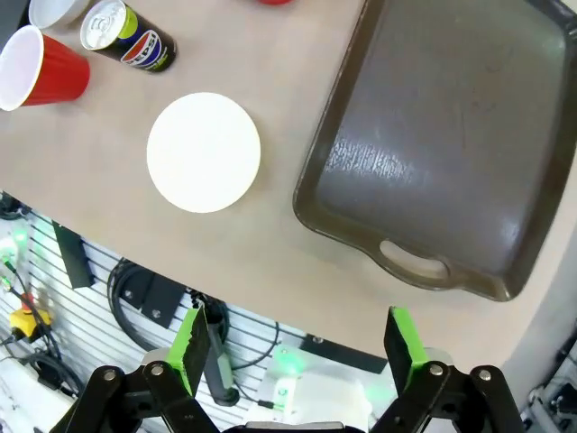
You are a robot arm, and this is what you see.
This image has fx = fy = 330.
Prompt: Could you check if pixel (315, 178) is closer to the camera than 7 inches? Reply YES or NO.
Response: NO

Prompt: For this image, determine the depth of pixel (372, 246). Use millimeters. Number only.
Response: 325

